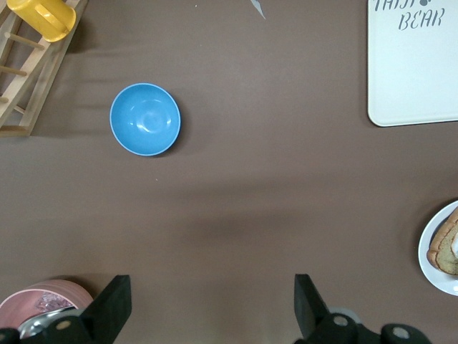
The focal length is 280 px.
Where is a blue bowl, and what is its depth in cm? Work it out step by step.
Position in the image: (145, 121)
Opposite edges: (145, 83), (145, 155)
Size in the image = 155 - 83 = 72 px
Actual size ≈ 13.6 cm
Depth = focal length · actual size / size in the image = 280 · 13.6 / 72 = 52.9 cm
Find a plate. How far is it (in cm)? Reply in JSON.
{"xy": [446, 282], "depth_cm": 58.8}
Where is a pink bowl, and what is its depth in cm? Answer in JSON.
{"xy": [18, 307], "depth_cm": 60.0}
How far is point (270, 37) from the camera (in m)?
0.534
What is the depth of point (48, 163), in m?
0.593
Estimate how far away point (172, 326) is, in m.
0.656
